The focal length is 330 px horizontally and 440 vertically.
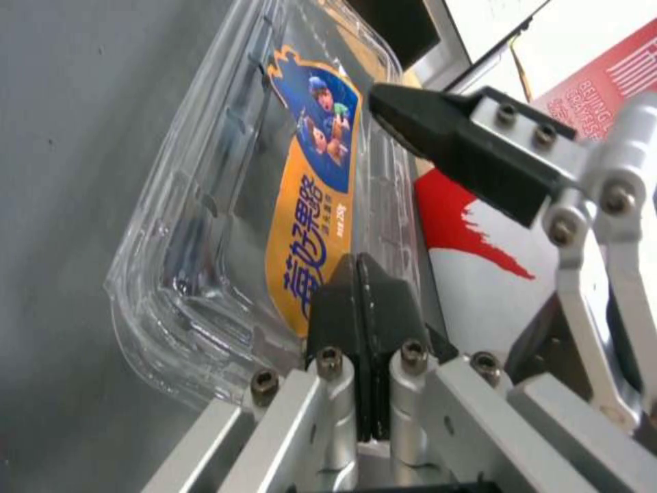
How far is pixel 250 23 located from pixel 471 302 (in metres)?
0.247

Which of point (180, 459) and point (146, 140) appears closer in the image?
point (180, 459)

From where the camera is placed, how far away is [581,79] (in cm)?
29.2

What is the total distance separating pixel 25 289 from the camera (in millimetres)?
85

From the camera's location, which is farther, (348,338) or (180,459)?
(348,338)

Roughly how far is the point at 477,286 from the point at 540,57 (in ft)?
10.121

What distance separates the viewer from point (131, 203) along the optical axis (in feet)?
0.377

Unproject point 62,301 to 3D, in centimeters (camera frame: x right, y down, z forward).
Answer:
(-7.3, 1.1, 9.0)

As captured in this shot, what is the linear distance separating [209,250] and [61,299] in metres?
0.054

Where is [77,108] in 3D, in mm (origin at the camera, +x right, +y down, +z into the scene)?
(-84, -35, 110)

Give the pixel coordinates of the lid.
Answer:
(307, 198)

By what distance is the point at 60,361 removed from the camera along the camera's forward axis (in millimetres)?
86

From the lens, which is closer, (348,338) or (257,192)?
(348,338)

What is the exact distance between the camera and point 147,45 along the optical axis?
0.143 meters

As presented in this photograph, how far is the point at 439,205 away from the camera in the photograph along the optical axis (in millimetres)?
348

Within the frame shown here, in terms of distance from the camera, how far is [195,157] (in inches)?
5.64

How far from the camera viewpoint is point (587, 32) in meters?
2.531

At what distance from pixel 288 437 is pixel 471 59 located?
3.314 meters
